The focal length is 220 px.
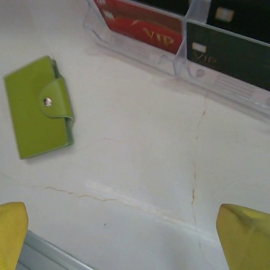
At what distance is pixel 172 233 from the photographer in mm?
214

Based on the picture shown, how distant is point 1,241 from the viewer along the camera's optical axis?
0.073 m

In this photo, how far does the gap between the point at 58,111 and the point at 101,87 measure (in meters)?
0.054

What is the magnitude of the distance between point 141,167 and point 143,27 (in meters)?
0.130

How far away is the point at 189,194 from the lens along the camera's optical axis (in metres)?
0.208

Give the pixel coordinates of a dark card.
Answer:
(244, 56)

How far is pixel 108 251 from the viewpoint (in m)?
0.236

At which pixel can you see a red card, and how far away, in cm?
(141,19), 18.3 cm

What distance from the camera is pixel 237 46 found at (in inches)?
5.98

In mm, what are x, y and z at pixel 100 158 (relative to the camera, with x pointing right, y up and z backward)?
(-37, -26, -237)

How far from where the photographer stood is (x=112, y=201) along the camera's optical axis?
0.234 m

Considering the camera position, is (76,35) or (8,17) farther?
(8,17)

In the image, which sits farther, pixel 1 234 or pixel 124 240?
pixel 124 240

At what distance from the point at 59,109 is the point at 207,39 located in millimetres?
159

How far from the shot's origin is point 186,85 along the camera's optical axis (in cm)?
20.7

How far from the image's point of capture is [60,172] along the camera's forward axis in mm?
256

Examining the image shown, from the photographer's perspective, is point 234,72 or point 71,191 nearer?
point 234,72

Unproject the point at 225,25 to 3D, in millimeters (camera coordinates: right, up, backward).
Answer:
(62, 76, -157)

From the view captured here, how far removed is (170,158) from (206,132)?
0.041 metres
